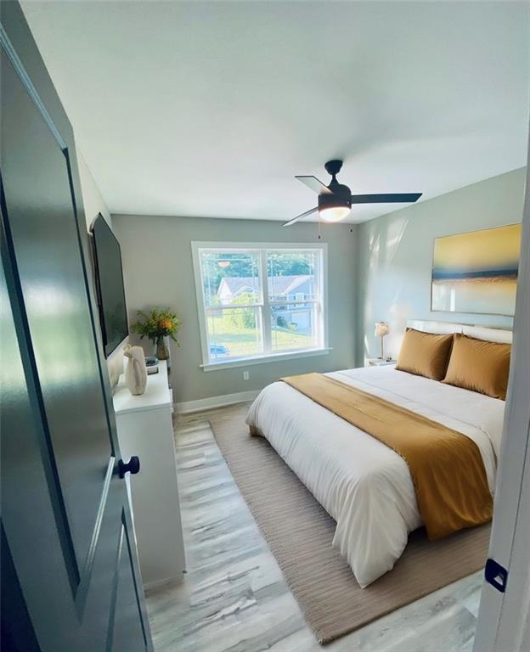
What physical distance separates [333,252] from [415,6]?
3.40 m

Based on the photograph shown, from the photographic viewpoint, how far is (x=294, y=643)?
4.18ft

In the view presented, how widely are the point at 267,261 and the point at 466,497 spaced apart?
324cm

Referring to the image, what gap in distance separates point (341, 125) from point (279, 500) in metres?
2.51

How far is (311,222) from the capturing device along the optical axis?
4.11 meters

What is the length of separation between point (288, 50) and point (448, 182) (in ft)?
7.61

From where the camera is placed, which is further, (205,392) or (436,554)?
(205,392)

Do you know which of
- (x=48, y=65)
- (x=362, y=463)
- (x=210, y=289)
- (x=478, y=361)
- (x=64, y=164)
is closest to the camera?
(x=64, y=164)

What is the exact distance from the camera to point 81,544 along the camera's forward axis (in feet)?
1.69

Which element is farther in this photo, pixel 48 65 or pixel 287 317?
pixel 287 317

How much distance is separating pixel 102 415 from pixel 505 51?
200 cm

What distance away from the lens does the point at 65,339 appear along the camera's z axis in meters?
0.56

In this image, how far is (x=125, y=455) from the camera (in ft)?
4.90

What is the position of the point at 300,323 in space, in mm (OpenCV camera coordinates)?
(539, -45, 4371)

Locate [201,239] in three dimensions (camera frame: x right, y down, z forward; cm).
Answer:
(-80, -109, 362)

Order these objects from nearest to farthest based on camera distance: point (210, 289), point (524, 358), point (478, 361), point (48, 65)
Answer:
1. point (524, 358)
2. point (48, 65)
3. point (478, 361)
4. point (210, 289)

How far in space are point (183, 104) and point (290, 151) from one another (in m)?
0.77

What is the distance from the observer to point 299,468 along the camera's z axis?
2.11m

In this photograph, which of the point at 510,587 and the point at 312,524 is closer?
the point at 510,587

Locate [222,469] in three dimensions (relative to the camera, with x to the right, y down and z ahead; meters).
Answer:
(-0.38, 1.27, 2.55)

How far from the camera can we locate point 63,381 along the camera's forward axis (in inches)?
20.6

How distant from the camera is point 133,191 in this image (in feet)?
8.38

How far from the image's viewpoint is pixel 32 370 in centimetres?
41
